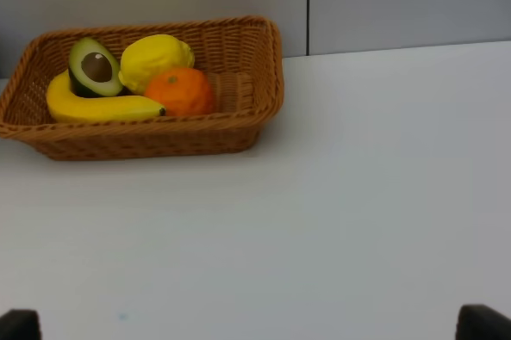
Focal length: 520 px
| the orange at (182, 89) offset from gripper (L/R) | 57mm to the left |
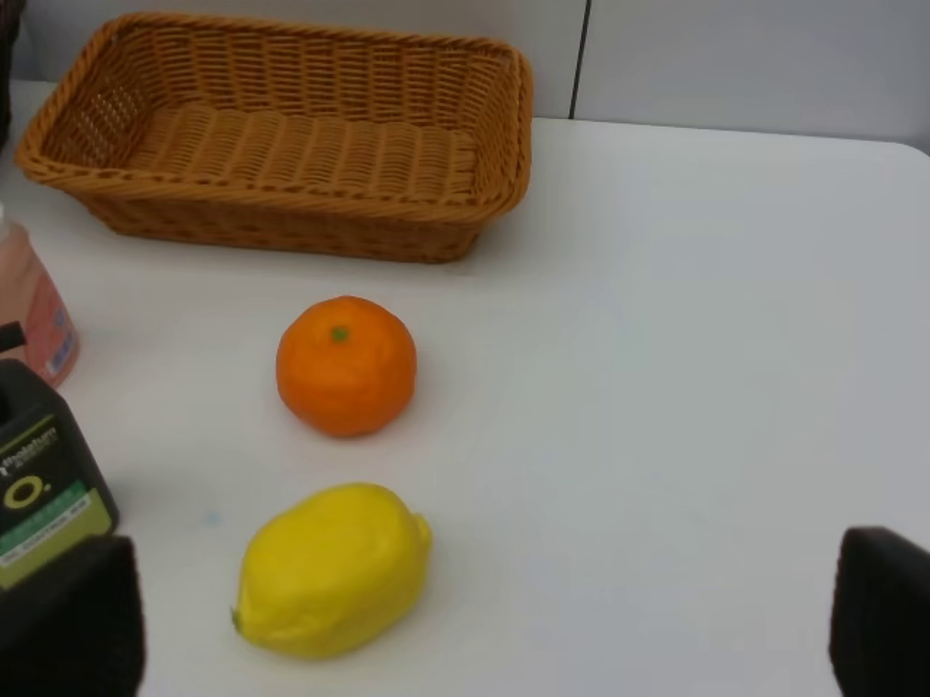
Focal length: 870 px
| the lemon at (334, 569) offset from gripper (L/R) | 56mm to the left |
